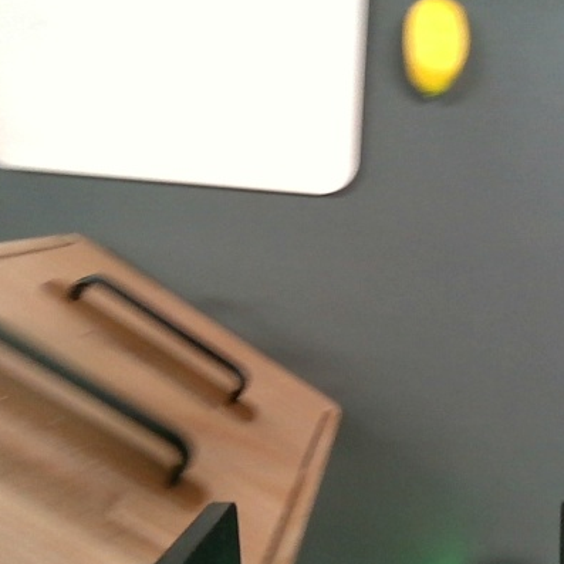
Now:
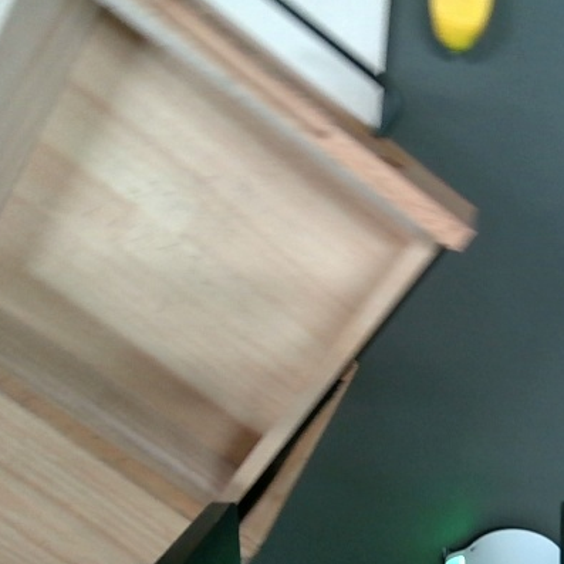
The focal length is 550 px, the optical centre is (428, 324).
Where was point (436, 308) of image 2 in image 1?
[420, 349]
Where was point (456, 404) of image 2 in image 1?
[443, 445]
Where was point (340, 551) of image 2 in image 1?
out of view
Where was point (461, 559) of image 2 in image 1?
out of view
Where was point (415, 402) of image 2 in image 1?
[401, 447]
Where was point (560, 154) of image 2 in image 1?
[535, 191]
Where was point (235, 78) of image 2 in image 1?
moved
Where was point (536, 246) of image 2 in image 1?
[516, 282]
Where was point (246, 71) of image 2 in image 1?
moved
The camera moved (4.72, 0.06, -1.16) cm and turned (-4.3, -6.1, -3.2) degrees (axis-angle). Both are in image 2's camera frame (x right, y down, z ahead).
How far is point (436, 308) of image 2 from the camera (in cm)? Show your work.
Same point in image 1: (420, 349)
Lens distortion: small
Without the rotation = (420, 349) rotated by (4.3, 6.1, 3.2) degrees = (478, 309)
Parallax in x = 478 - 436 = 42 px
Pixels from centre = 478 - 428 = 50 px
Depth = (focal length * move right - pixels from centre * move ahead) / parallax = (550 * 4.72 - 50 * (-1.16)) / 42 = (2596 - (-58)) / 42 = 2654 / 42 = 63.2 cm
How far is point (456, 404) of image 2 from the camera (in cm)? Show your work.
Same point in image 1: (443, 445)
Lens distortion: small
Without the rotation = (443, 445) rotated by (4.3, 6.1, 3.2) degrees = (496, 405)
Parallax in x = 496 - 456 = 40 px
Pixels from centre = 496 - 428 = 68 px
Depth = (focal length * move right - pixels from centre * move ahead) / parallax = (550 * 4.72 - 68 * (-1.16)) / 40 = (2596 - (-78.88)) / 40 = 2674.88 / 40 = 66.9 cm
